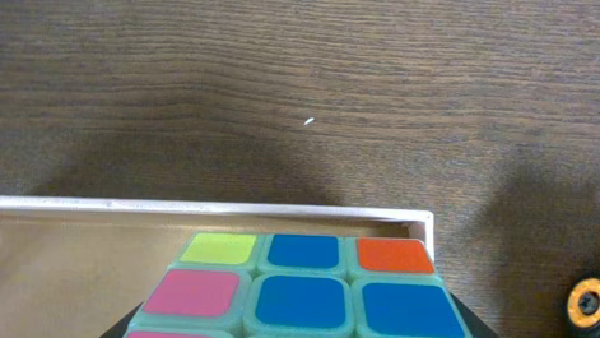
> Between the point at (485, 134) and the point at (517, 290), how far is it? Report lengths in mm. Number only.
78
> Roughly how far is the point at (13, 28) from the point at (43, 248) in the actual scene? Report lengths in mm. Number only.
125
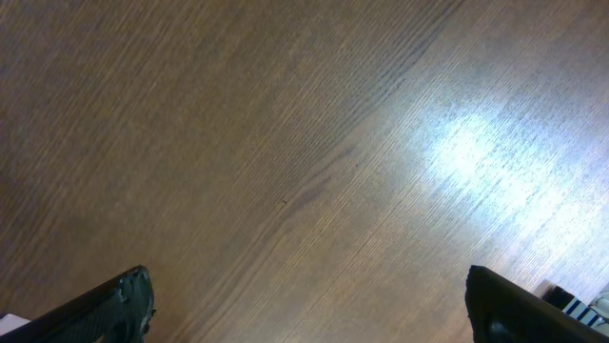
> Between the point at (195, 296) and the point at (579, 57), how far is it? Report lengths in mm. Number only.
448
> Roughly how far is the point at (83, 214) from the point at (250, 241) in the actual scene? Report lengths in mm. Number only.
147
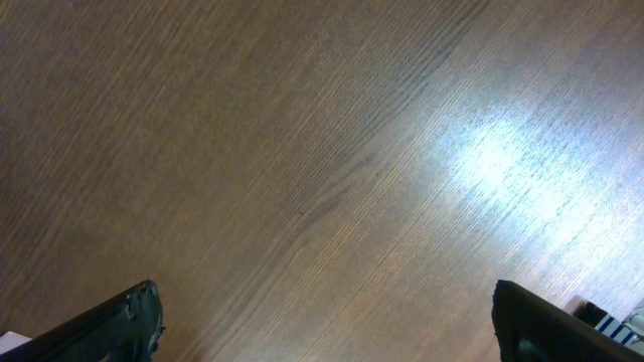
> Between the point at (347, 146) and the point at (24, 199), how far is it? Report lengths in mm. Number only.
261
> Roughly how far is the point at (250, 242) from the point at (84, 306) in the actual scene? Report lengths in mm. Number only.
153
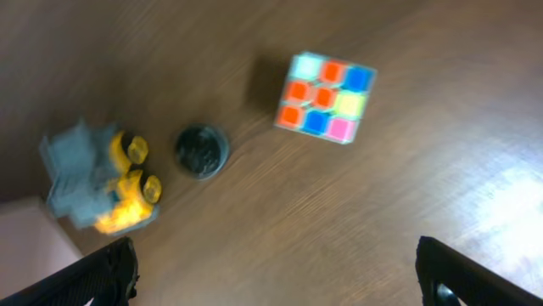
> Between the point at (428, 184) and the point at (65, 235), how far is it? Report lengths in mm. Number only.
396
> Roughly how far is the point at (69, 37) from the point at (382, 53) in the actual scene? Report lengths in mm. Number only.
326
